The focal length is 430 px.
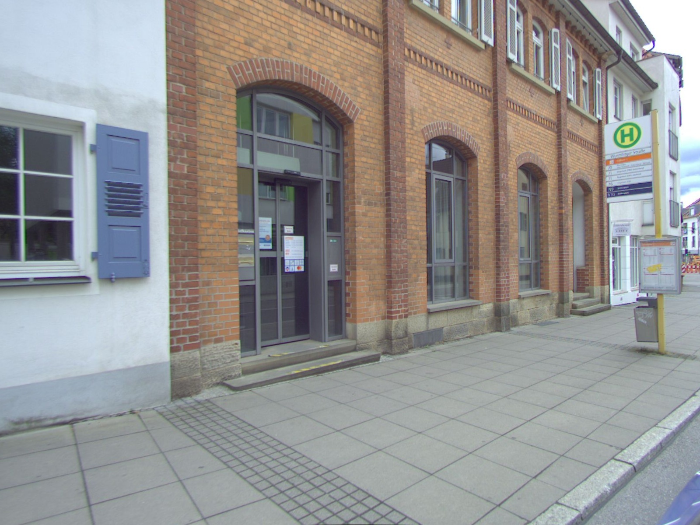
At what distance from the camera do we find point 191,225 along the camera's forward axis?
4.61 metres

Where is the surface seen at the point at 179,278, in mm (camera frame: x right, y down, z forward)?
(-1761, 156, 4551)

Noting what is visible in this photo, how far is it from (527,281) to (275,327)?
7266 millimetres

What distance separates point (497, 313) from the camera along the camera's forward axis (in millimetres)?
9246

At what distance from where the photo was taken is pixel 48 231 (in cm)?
387

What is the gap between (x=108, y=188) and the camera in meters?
3.98

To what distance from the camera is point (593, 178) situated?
43.8 ft

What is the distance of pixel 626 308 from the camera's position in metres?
13.0

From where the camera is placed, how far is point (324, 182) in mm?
6302

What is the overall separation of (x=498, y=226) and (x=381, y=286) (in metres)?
3.75

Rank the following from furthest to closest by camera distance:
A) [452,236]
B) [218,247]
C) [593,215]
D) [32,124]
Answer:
[593,215]
[452,236]
[218,247]
[32,124]

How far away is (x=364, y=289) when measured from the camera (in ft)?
21.3

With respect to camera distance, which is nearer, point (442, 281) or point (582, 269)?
point (442, 281)

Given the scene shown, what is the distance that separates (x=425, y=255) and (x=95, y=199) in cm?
510

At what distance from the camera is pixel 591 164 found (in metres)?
13.3

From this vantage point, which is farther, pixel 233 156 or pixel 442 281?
pixel 442 281

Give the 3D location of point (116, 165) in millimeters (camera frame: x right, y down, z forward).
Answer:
(-2119, -851, 3997)

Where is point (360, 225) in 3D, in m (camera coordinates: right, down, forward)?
(0.16, -0.52, 6.47)

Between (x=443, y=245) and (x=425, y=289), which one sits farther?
(x=443, y=245)

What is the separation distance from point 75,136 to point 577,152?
12.5 metres

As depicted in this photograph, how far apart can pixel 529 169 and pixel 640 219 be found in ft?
29.6

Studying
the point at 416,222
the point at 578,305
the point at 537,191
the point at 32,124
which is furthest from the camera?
the point at 578,305

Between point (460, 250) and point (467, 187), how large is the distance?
125cm
